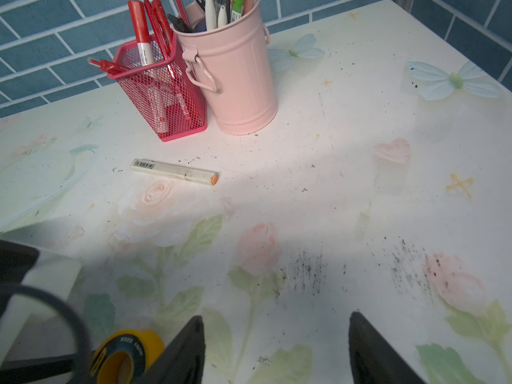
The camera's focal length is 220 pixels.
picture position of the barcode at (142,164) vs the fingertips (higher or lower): higher
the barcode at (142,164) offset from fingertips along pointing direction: 21.8 cm
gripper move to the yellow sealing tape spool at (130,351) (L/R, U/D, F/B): left: 10.9 cm / down: 8.4 cm / forward: 3.6 cm
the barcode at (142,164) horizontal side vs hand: left
